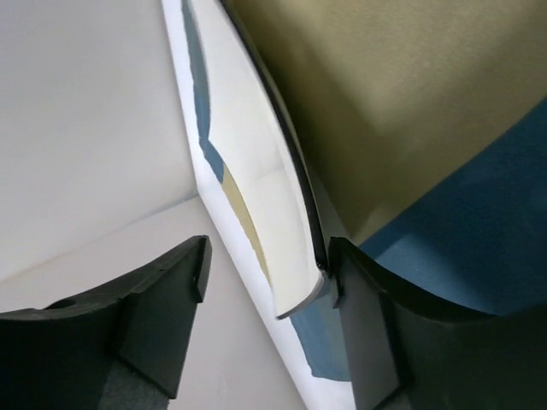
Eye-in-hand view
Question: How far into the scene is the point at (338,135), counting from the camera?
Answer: The point at (338,135) sits about 159 millimetres away.

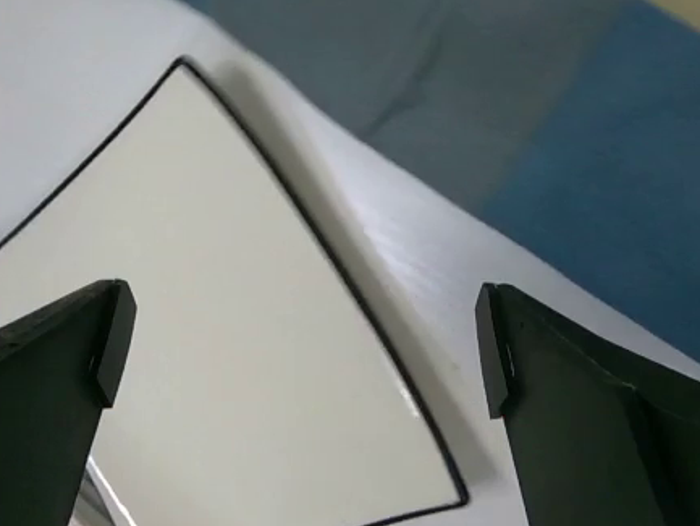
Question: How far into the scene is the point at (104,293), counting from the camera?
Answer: The point at (104,293) sits about 140 millimetres away.

